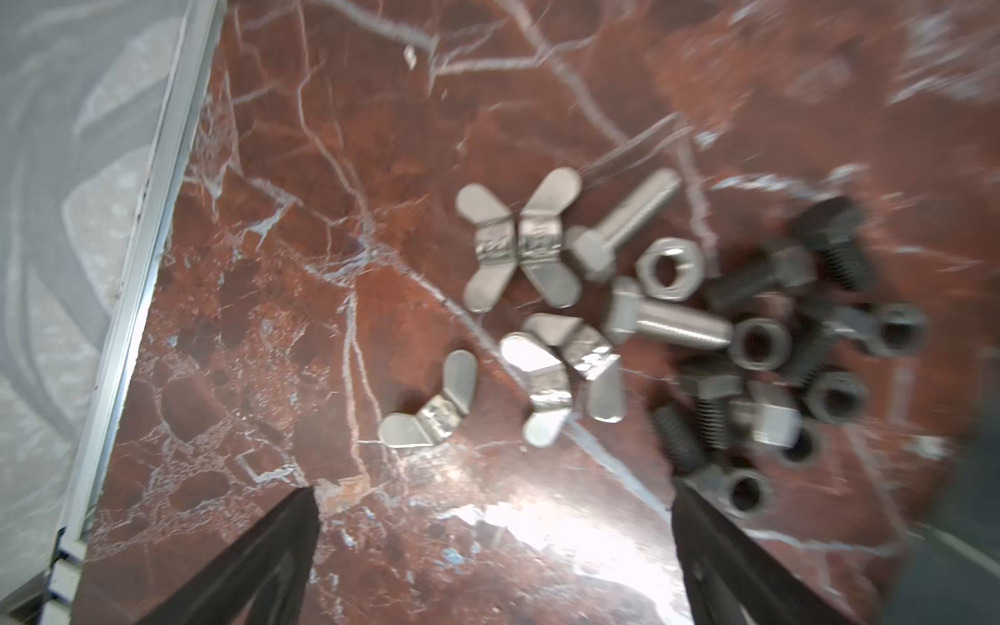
[request] If the two objects switched spots, which would shift left in the camera's view, the silver screw @ (675,324) or the black screw @ (828,224)?
Options: the black screw | the silver screw
[reply] the black screw
[request] For someone standing in front of the camera and facing it, is the black screw @ (828,224) to their left or right?
Options: left | right
[reply] left
[request] From the camera's view, to which side is the silver screw @ (675,324) displaced from the gripper, right or left?
Options: right | left
[reply] right
